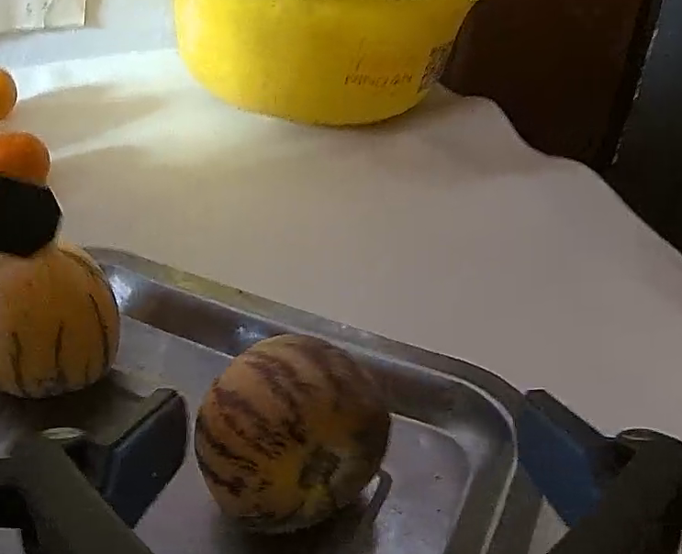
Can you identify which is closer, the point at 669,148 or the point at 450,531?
the point at 450,531

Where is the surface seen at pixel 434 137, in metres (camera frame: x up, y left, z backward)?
(0.085, -0.057, -0.412)

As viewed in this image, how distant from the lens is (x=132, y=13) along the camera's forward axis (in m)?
0.456

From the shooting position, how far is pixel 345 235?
0.315 m

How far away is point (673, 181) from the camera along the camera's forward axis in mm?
614

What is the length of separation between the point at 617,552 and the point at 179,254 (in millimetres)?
247

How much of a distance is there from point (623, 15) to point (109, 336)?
0.525 meters

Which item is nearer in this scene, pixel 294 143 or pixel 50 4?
pixel 294 143

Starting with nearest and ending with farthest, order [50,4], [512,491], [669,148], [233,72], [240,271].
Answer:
1. [512,491]
2. [240,271]
3. [233,72]
4. [50,4]
5. [669,148]

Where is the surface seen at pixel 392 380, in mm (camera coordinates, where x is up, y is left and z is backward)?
(-33, -17, -220)

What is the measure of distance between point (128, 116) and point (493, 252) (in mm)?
224

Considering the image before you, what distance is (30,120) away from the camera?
1.199 ft

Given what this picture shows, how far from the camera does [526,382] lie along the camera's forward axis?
25.3 centimetres

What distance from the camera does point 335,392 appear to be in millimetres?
143

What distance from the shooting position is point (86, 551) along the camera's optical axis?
64 mm

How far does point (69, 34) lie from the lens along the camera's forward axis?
1.437ft

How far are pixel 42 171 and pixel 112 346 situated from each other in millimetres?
139

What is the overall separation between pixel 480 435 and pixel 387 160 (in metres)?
0.211

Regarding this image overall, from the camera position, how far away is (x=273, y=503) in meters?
0.141

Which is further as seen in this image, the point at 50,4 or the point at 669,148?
the point at 669,148

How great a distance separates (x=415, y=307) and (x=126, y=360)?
11.7 cm

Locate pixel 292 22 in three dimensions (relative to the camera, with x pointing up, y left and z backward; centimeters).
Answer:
(12.8, 2.5, -32.9)

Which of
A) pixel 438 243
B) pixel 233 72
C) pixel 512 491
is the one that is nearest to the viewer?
pixel 512 491
